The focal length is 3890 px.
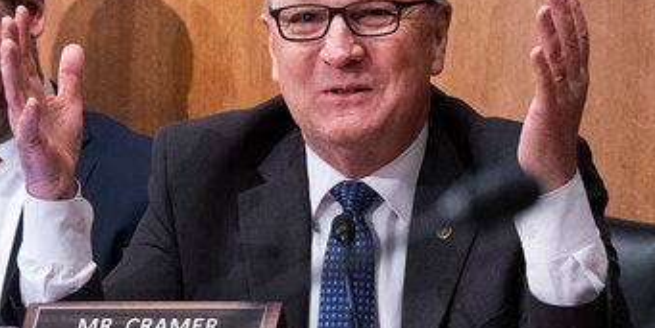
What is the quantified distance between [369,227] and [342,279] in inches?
8.3

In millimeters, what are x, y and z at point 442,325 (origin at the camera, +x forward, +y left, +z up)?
(5339, -158, -221)

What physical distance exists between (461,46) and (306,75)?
146cm

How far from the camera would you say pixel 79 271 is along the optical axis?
547 cm

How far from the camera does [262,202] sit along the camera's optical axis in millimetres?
5740

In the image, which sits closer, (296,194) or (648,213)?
(296,194)

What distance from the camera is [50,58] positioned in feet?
25.1

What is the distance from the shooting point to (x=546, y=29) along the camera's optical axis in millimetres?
4978

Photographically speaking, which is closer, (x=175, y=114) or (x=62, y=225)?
(x=62, y=225)

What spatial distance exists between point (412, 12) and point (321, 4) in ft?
0.47

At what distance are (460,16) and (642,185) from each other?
0.48 metres

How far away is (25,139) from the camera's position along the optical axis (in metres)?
5.52

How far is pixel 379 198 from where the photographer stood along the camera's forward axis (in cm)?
568

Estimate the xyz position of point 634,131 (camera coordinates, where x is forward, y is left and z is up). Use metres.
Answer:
(7.01, -0.55, 0.06)

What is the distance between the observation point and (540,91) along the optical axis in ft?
16.3

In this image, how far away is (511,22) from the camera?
7.16 meters

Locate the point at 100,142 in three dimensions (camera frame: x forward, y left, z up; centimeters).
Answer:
(677, 39, 4)

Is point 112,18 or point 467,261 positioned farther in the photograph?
point 112,18

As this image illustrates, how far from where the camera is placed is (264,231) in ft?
18.5

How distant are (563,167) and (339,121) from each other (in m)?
0.69

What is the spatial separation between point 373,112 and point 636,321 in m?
0.53
